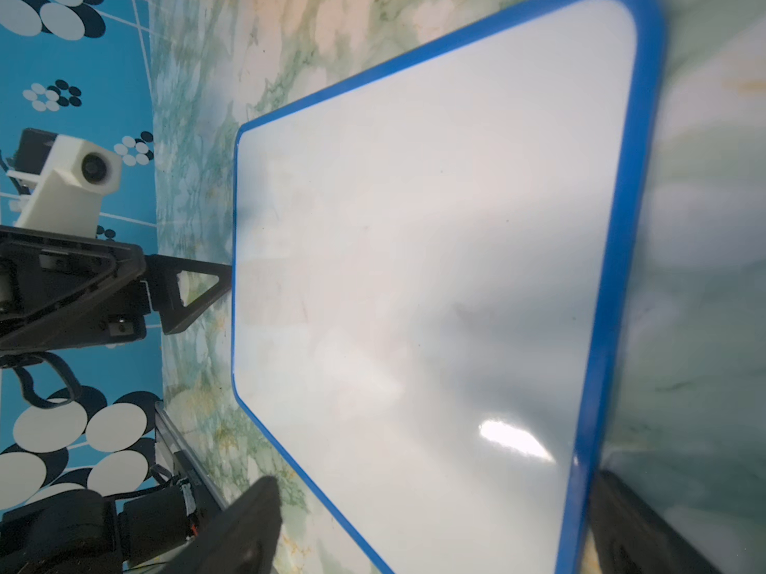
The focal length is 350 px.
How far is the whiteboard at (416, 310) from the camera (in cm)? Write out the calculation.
Actual span: about 21.4 cm
Opposite edges: (377, 566), (459, 30)
Apparent span = sqrt((459 - 377)^2 + (566 - 30)^2) = 542 px
Distance = focal length * actual span / apparent span = 350 * 21.4 / 542 = 13.8 cm
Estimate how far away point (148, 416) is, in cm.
59.5
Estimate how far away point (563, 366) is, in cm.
10.1
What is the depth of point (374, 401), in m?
0.16
